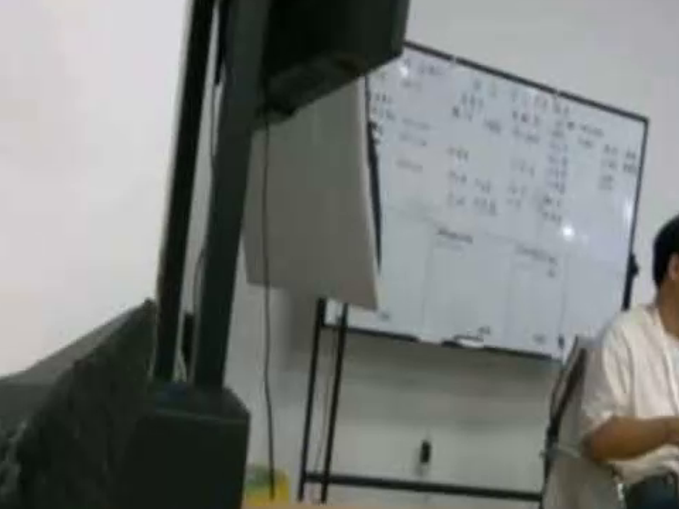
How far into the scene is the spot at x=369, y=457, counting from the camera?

3.18 m

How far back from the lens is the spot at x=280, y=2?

0.95 m

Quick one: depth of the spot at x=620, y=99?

3.47 m

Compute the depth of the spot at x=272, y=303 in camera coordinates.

2.98 m

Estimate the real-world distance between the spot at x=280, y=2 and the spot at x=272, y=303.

2.08 m

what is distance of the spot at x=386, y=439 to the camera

3.21 m

